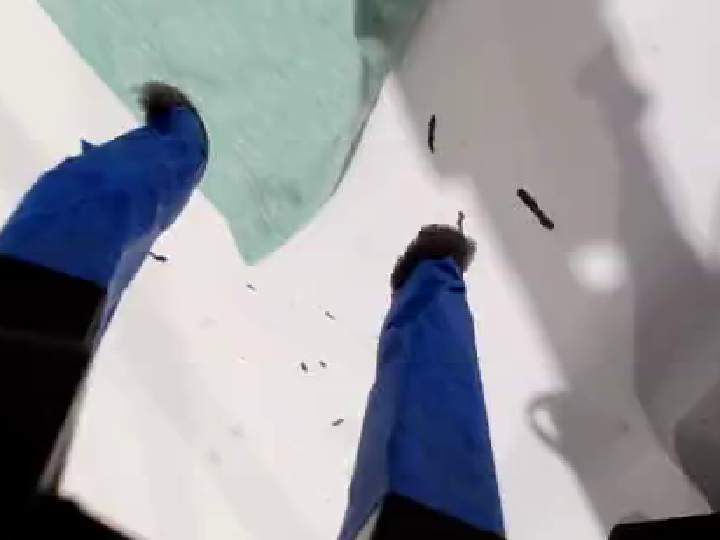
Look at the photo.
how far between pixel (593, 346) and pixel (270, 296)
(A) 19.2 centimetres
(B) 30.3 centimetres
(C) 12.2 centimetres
(C) 12.2 centimetres
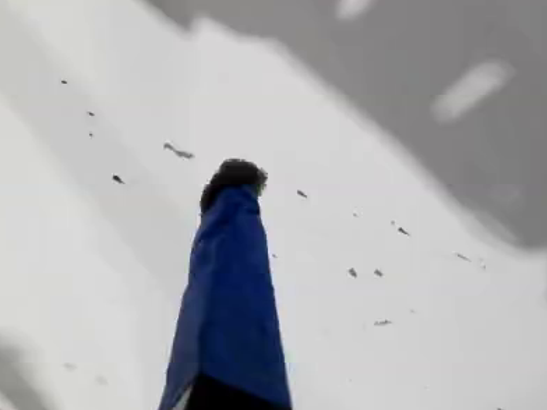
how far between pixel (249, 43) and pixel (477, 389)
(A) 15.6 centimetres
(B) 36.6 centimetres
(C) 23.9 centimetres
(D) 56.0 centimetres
(A) 15.6 centimetres
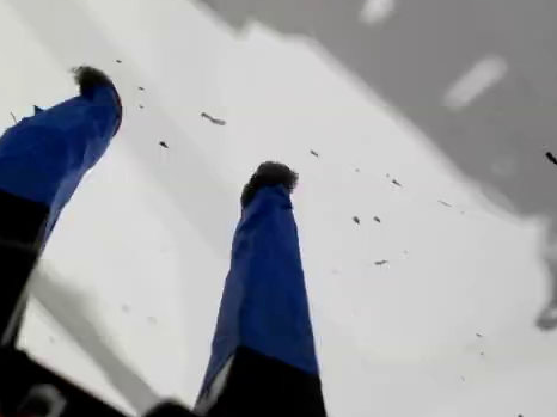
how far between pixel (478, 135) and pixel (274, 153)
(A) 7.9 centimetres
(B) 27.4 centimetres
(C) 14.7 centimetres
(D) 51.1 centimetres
(A) 7.9 centimetres
